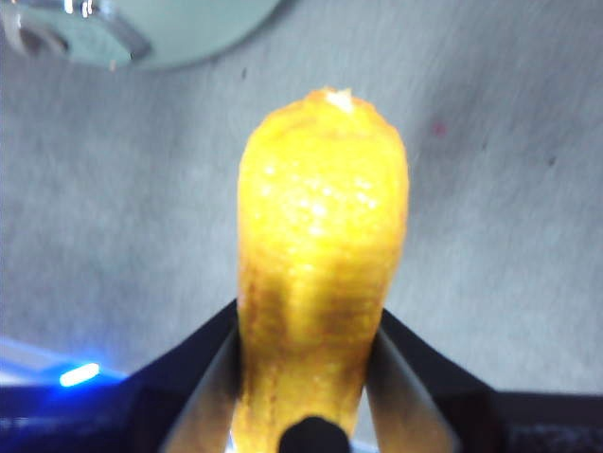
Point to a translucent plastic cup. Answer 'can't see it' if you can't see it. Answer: can't see it
